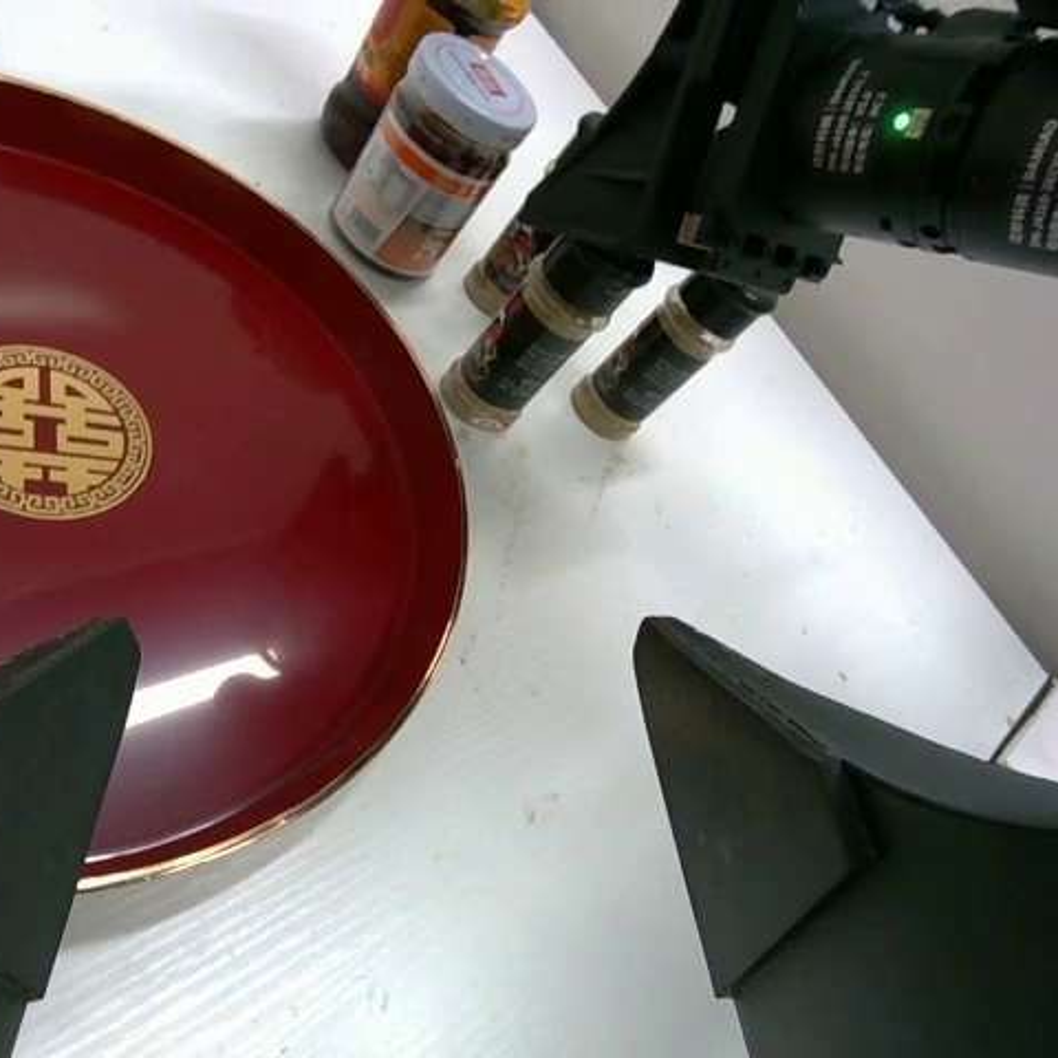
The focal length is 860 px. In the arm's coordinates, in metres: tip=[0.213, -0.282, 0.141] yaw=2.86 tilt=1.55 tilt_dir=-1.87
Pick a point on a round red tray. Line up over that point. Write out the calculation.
Round red tray: pixel (51, 444)
Where the gripper would land: (175, 838)
Offset right in the image ≈ -0.062 m
Offset up in the image ≈ 0.120 m
Image right, in the arm's axes = (cos(yaw), sin(yaw)) = (cos(2.86), sin(2.86)) = (-0.961, 0.278)
Image up, in the arm's axes = (-sin(yaw), cos(yaw)) = (-0.278, -0.961)
Move = offset right · image right + offset up · image up = -0.062 · (-0.961, 0.278) + 0.120 · (-0.278, -0.961) = (0.026, -0.133) m
Goal = tip + move = (0.213, -0.282) + (0.026, -0.133) = (0.239, -0.415) m
Distance to move = √(0.026² + (-0.133)²) = 0.136 m
Lined up before moving (within 0.02 m)? 0.136 ≥ 0.02, so no
